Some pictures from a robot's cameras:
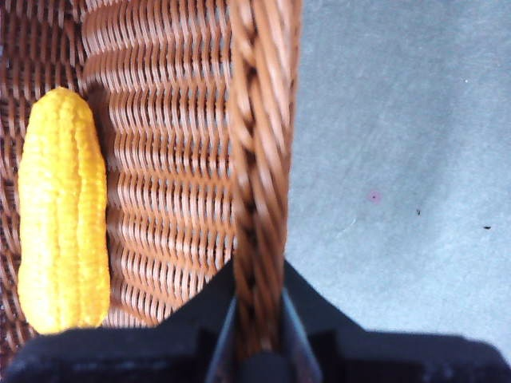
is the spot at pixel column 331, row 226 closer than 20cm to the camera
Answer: No
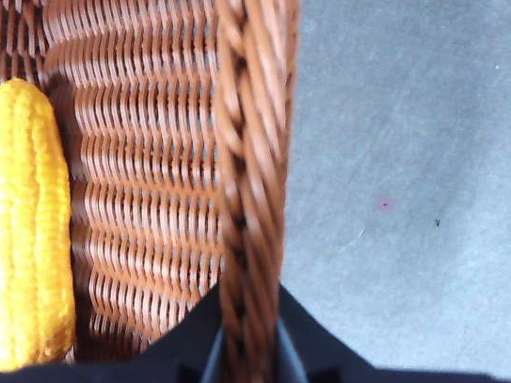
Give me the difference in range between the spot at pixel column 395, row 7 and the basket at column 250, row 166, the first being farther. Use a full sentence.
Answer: Seen from the camera, the spot at pixel column 395, row 7 lies further off than the basket at column 250, row 166 by about 21.6cm.
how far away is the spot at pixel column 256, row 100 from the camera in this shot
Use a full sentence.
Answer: By my estimate, the spot at pixel column 256, row 100 is 8.9cm from the camera.
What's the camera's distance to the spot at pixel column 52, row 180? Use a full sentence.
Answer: From where the picture was taken, the spot at pixel column 52, row 180 is about 19.5cm away.
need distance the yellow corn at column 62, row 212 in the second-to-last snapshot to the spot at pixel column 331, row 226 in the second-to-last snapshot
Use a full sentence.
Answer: Going straight from the yellow corn at column 62, row 212 in the second-to-last snapshot to the spot at pixel column 331, row 226 in the second-to-last snapshot covers 21.4cm.
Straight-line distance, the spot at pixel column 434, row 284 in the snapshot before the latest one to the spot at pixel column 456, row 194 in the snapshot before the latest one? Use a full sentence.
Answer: The direct distance between the spot at pixel column 434, row 284 in the snapshot before the latest one and the spot at pixel column 456, row 194 in the snapshot before the latest one works out to 7.9cm.
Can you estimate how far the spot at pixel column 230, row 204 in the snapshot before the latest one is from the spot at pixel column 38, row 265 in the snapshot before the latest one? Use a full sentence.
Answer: The real-world distance between the spot at pixel column 38, row 265 in the snapshot before the latest one and the spot at pixel column 230, row 204 in the snapshot before the latest one is approximately 10.6cm.
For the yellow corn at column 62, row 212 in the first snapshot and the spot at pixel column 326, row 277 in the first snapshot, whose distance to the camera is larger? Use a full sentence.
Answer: Of the yellow corn at column 62, row 212 in the first snapshot and the spot at pixel column 326, row 277 in the first snapshot, the one farther from the camera is the spot at pixel column 326, row 277 in the first snapshot.
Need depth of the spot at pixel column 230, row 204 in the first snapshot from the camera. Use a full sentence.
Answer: The distance between the lens and the spot at pixel column 230, row 204 in the first snapshot is 16.5cm.
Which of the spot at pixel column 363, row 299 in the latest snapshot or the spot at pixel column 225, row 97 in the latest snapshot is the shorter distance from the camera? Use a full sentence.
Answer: When the spot at pixel column 363, row 299 in the latest snapshot and the spot at pixel column 225, row 97 in the latest snapshot are compared by distance to the camera, the closer is the spot at pixel column 225, row 97 in the latest snapshot.
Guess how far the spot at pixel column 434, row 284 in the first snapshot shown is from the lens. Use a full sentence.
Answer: By my estimate, the spot at pixel column 434, row 284 in the first snapshot shown is 30.8cm from the camera.
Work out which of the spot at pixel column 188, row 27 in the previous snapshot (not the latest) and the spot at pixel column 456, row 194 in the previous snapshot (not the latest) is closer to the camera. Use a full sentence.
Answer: Between the spot at pixel column 188, row 27 in the previous snapshot (not the latest) and the spot at pixel column 456, row 194 in the previous snapshot (not the latest), the one more in the foreground is the spot at pixel column 188, row 27 in the previous snapshot (not the latest).
